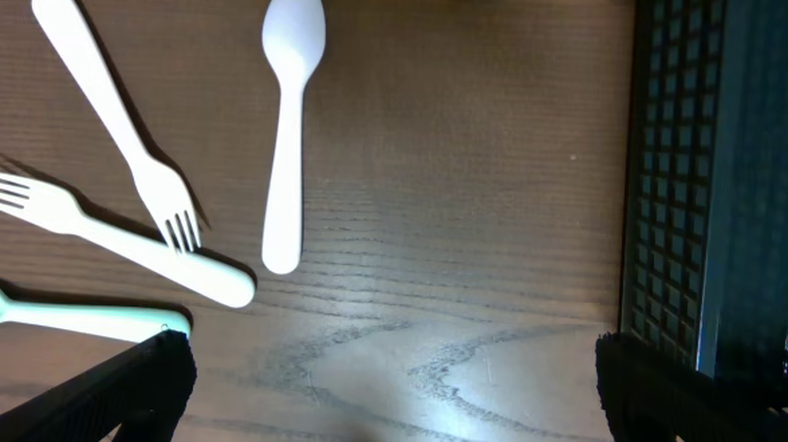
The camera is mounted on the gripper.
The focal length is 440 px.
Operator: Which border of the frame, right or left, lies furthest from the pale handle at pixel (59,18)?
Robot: Right
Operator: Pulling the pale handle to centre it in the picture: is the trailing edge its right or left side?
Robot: Left
